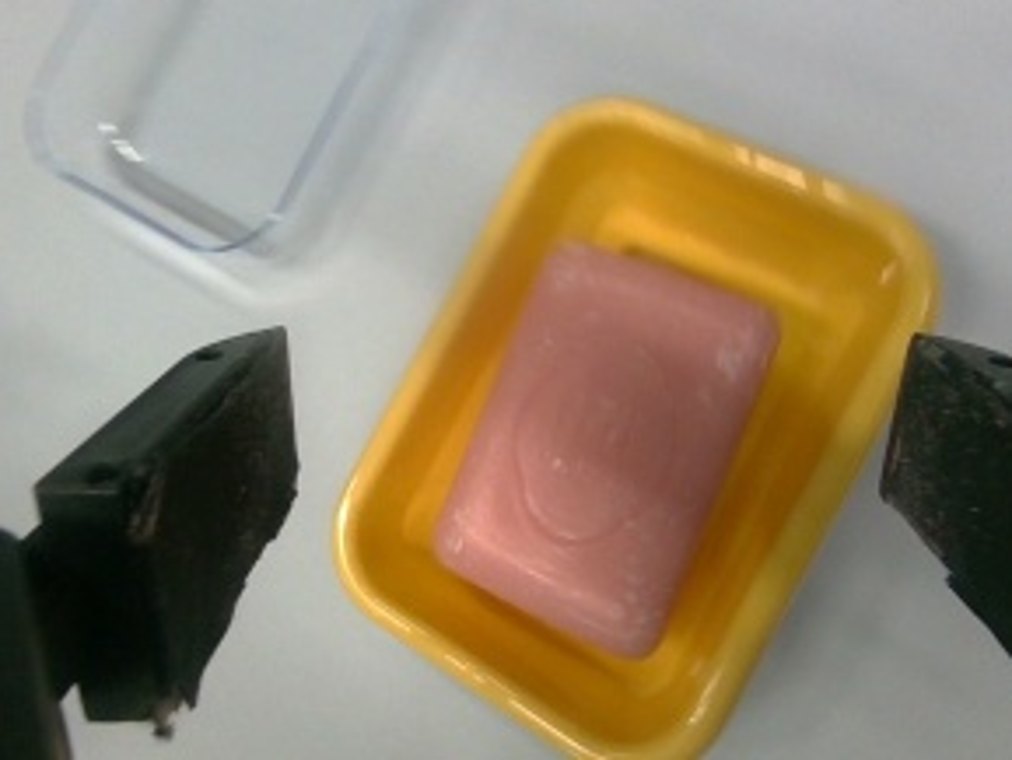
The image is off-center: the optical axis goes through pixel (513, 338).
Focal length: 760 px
Operator: What translation vector, in cm, points from the camera to the pink soap bar? Axes: x right, y down, z forward.
Robot: (2.6, 0.2, 15.4)
